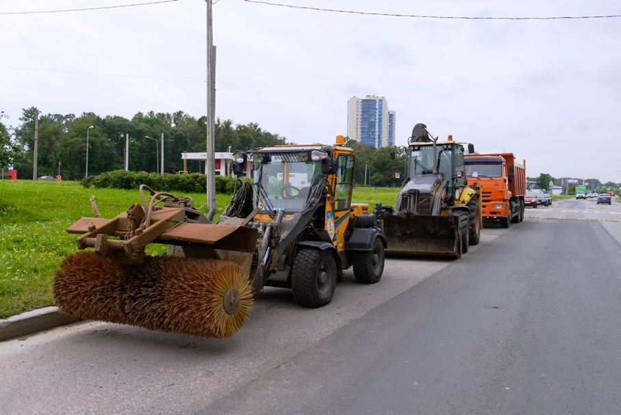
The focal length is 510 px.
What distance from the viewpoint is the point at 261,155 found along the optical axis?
7.70 metres

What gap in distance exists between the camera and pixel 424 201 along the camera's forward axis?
1246 cm

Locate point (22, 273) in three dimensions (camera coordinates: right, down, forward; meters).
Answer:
(-4.09, 0.94, 7.27)

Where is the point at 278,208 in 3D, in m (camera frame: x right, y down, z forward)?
(-0.46, 0.01, 7.36)

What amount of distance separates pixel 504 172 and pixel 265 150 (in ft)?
47.8

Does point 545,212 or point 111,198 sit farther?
point 545,212

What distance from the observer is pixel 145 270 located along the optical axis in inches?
210

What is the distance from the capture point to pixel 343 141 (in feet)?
27.4

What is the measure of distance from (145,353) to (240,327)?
99 centimetres

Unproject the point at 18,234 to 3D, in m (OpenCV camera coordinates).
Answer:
(-5.78, 0.53, 10.14)

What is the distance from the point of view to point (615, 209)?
44.8m

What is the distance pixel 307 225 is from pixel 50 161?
267 ft

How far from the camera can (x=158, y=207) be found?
5.47 meters

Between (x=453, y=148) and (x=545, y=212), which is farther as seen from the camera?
(x=545, y=212)

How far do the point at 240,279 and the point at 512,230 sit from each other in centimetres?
1680

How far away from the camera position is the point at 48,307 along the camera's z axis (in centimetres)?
618

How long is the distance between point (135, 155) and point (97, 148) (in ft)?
18.9

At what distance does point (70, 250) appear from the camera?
9055 millimetres

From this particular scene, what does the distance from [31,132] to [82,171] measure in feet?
29.9

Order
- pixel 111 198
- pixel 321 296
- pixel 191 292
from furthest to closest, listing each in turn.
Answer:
pixel 111 198 → pixel 321 296 → pixel 191 292

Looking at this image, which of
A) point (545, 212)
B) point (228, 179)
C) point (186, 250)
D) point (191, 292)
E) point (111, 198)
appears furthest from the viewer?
point (545, 212)

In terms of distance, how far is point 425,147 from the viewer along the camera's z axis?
14.0 meters

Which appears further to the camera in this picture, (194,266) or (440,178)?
(440,178)
